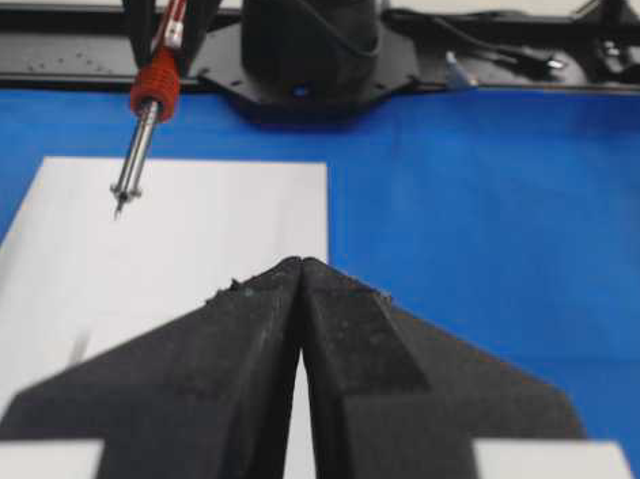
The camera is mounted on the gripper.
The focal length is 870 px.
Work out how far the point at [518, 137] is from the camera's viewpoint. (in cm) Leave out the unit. 51.3
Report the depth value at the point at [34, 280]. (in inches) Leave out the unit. 15.6
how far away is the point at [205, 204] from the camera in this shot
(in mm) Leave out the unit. 446
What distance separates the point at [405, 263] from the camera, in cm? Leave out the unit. 41.9
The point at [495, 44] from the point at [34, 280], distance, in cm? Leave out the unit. 34.7
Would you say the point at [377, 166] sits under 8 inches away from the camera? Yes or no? no
